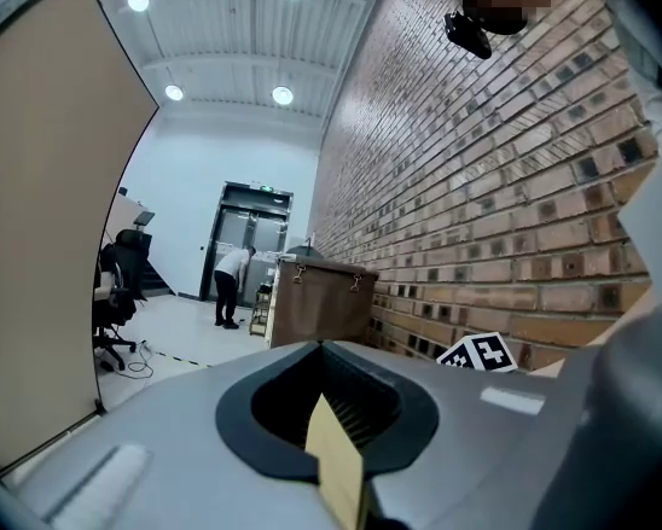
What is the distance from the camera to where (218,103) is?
12.209 feet

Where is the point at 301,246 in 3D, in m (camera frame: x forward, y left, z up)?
(2.174, 0.358, 0.220)

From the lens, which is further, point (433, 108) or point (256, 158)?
point (256, 158)

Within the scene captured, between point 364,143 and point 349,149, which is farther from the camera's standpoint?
point 349,149

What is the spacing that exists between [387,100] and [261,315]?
328.9 cm

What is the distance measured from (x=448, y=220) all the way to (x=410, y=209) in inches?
9.29

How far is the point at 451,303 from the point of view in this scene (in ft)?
1.631

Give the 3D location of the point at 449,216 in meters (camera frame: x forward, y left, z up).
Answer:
(0.541, -0.397, 0.156)

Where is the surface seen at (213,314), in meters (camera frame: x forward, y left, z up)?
(3.117, 2.298, -1.006)

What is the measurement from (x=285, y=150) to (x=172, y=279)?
4508mm

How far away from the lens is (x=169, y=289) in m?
3.446

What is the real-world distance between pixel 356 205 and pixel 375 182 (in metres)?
0.295

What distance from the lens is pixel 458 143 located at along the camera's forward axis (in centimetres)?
48.8

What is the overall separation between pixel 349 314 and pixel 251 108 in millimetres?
6369

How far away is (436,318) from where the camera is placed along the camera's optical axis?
53.9 centimetres

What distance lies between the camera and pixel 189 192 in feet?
11.883

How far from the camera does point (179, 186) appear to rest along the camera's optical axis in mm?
3528

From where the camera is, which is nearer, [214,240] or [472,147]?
[472,147]

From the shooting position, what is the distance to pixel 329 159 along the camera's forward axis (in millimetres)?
3047

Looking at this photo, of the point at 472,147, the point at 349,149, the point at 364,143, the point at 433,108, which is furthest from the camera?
the point at 349,149

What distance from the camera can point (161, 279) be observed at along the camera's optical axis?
3366 millimetres

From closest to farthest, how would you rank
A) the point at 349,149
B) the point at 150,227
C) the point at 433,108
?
the point at 433,108 < the point at 349,149 < the point at 150,227

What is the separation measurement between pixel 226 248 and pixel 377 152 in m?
4.116
